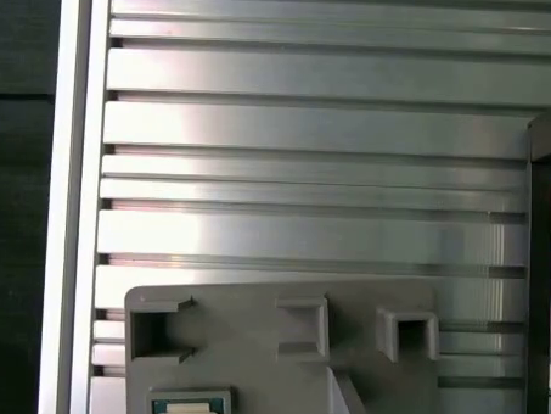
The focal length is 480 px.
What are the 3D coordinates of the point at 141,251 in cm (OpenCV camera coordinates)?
(-9.6, 3.2, 34.9)

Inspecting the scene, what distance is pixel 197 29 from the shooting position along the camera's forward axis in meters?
0.364

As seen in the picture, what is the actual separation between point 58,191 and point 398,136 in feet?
0.817

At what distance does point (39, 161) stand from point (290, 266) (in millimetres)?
1086

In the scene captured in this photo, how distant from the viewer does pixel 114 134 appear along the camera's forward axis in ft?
1.176

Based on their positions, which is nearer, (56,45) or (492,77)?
(492,77)

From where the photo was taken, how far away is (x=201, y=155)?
35.5 cm

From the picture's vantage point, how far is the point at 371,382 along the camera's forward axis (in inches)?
12.86

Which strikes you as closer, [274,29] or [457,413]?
[457,413]

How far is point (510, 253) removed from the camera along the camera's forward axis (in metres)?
0.338

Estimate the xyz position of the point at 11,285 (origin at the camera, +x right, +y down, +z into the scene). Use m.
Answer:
(-0.652, 0.195, 1.204)

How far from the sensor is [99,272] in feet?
1.142

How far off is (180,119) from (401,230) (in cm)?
17.9

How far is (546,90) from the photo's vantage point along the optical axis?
348mm

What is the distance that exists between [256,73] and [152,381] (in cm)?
23.2

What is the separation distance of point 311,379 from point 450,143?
19.6 centimetres

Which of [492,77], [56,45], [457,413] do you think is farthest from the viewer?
[56,45]

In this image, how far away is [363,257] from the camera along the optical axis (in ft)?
1.122

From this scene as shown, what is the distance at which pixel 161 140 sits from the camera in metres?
0.356

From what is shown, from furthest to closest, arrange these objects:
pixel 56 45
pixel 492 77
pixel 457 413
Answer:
pixel 56 45, pixel 492 77, pixel 457 413

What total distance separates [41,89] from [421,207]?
1183 millimetres

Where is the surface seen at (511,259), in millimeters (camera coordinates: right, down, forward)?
(171, 38, 337)

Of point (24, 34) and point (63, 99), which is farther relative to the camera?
point (24, 34)
